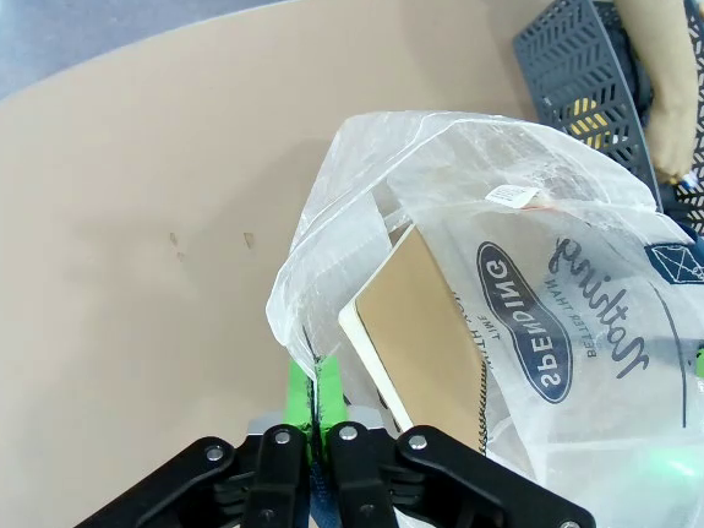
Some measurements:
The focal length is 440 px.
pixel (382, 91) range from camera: 36 centimetres
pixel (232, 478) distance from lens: 9 centimetres
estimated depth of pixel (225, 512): 9 centimetres
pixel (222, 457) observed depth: 9 centimetres
